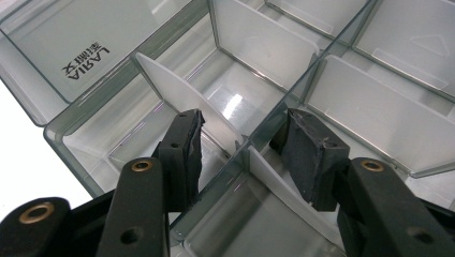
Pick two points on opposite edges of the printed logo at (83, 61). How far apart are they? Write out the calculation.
Real size: about 3.0 cm
Endpoints: (66, 76), (102, 47)
Apparent size = sqrt((102 - 66)^2 + (76 - 47)^2) = 46 px
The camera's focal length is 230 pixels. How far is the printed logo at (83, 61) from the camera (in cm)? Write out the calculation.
Distance = focal length * real size / apparent size = 230 * 3.0 / 46 = 15.0 cm
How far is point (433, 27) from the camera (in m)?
0.10
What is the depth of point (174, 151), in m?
0.07
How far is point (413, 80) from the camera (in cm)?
12.7
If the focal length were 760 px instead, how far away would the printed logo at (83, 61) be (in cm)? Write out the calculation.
Distance = focal length * real size / apparent size = 760 * 3.0 / 46 = 49.6 cm
